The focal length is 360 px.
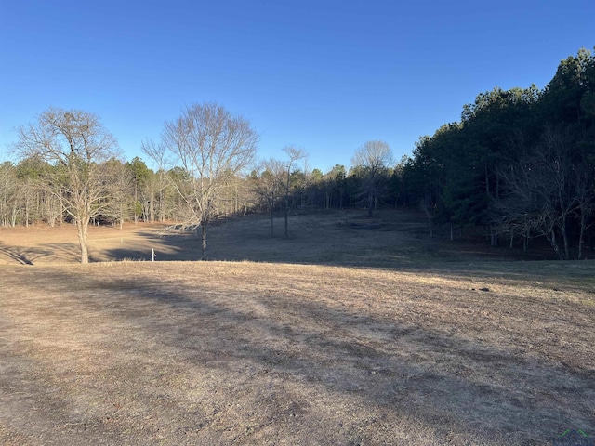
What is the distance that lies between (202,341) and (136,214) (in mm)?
75016

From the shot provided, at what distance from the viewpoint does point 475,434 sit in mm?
2717

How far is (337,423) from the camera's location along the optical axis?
2889mm

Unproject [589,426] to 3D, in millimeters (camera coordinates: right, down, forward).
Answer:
(2269, 1584, 2807)

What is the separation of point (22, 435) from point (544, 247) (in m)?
34.0

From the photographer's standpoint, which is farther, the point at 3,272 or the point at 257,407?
the point at 3,272

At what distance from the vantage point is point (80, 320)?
20.2 ft

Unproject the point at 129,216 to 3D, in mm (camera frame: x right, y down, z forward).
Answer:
(-33963, -1223, 73188)

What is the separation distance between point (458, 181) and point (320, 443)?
3145cm

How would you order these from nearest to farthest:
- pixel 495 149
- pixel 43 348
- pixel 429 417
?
1. pixel 429 417
2. pixel 43 348
3. pixel 495 149

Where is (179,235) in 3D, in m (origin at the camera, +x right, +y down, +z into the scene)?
(-14.89, 1.59, 45.78)

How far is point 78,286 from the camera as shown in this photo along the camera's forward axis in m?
9.45

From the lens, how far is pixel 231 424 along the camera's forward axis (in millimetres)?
2908

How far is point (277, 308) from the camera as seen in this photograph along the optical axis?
6.78m

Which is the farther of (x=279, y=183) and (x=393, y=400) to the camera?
(x=279, y=183)

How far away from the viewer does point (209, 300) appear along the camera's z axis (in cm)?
750

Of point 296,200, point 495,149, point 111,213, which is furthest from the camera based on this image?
point 296,200

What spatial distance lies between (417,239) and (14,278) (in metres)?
31.6

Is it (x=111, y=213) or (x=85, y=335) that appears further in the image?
(x=111, y=213)

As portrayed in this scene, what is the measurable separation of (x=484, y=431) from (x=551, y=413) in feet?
2.31

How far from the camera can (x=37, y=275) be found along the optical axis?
11648mm

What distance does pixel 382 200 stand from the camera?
75.0 m

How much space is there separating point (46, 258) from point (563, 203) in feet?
122
